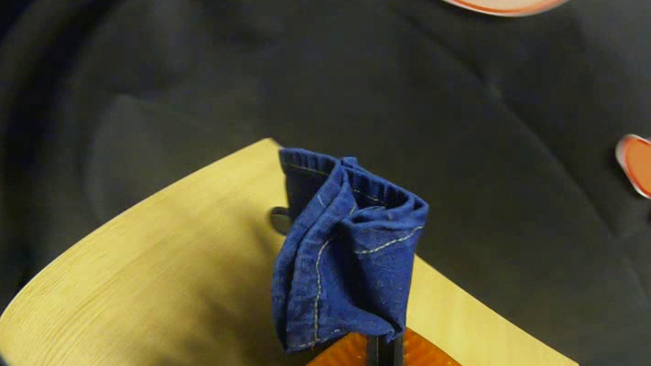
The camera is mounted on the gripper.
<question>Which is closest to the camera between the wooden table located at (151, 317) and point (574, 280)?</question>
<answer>wooden table located at (151, 317)</answer>
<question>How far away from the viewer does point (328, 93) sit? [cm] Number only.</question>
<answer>42.0</answer>
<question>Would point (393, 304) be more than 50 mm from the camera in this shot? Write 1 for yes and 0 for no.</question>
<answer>1</answer>
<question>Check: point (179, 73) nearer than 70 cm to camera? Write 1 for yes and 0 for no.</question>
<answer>1</answer>
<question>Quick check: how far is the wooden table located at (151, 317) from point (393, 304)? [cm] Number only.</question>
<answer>26.4</answer>
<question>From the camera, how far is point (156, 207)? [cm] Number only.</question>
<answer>34.7</answer>
